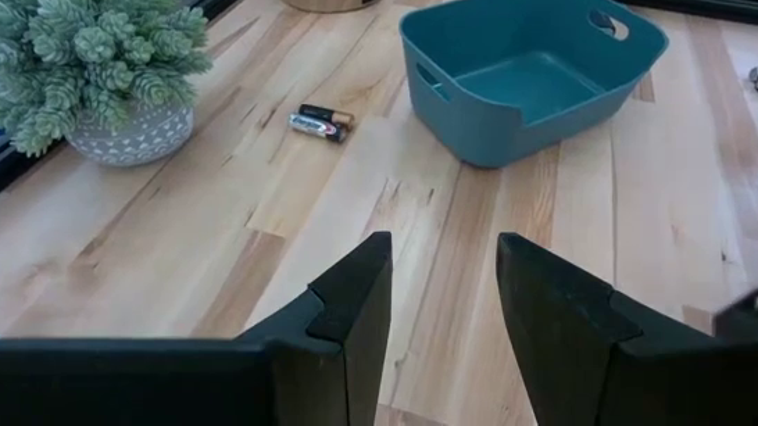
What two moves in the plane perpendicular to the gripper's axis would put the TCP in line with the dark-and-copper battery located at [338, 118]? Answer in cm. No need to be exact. The gripper should go 7 centimeters to the left and 3 centimeters down.
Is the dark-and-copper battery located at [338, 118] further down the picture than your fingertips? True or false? False.
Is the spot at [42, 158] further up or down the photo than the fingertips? In the photo, the spot at [42, 158] appears further up.
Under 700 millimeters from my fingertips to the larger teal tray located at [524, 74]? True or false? true
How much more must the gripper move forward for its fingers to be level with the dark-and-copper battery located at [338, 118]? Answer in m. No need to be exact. About 0.29 meters along the axis.
